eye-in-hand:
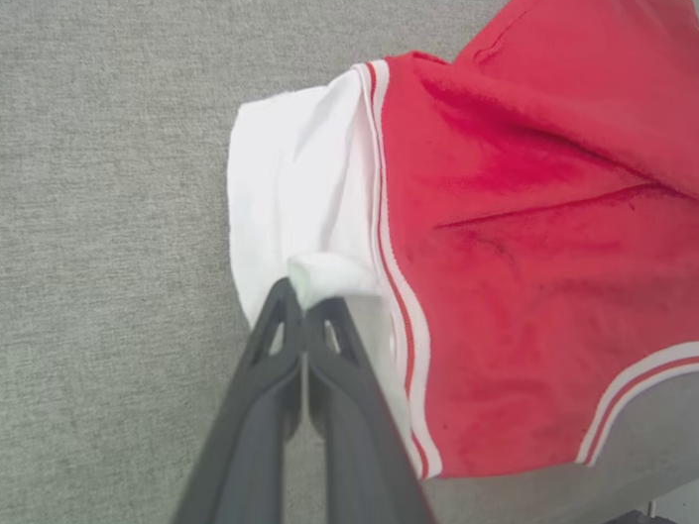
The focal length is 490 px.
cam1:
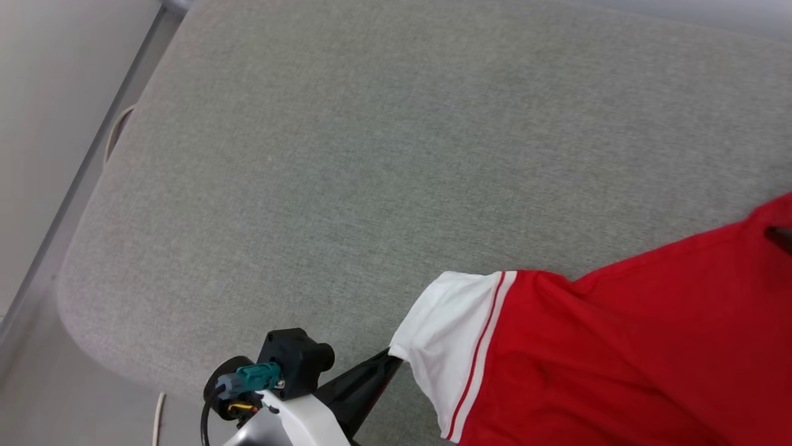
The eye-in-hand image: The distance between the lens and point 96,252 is 171 mm.
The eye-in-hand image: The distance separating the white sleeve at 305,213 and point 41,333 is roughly 99 mm.
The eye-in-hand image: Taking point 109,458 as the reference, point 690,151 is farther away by 121 mm.
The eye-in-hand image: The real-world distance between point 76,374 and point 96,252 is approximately 43 mm.
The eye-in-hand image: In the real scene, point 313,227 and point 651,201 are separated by 202 mm, point to point.
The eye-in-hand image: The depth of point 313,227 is 174 mm.
